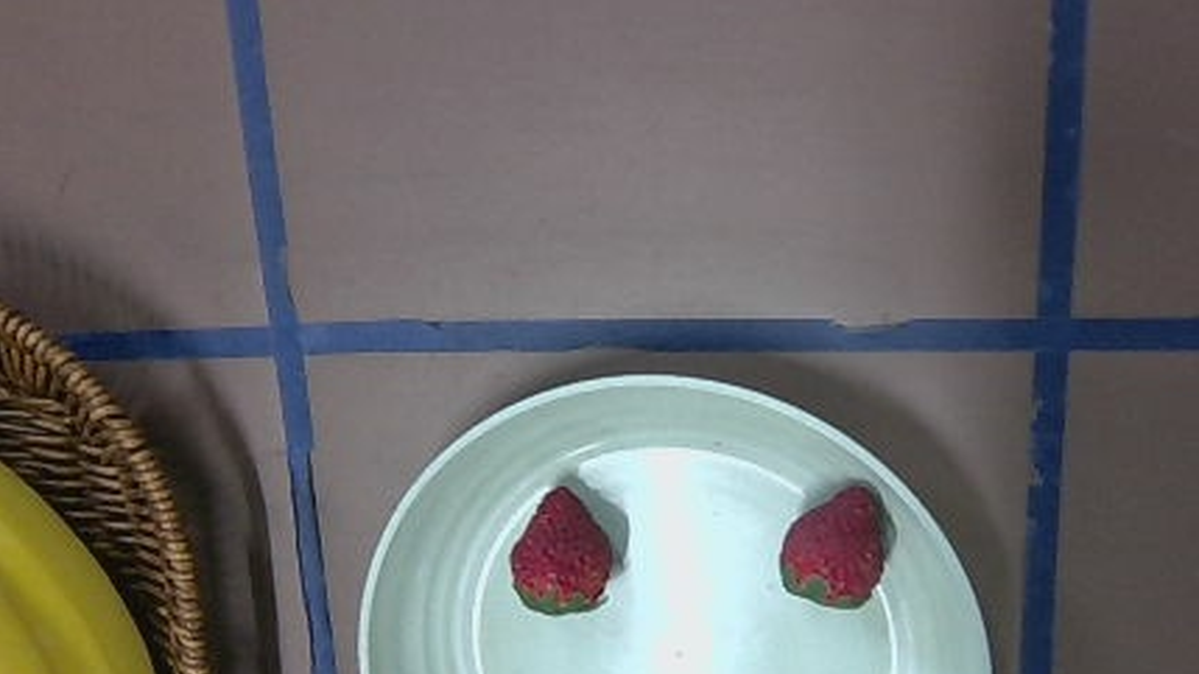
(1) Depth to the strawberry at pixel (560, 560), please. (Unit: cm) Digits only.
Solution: 38.7
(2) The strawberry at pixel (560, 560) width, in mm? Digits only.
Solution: 28
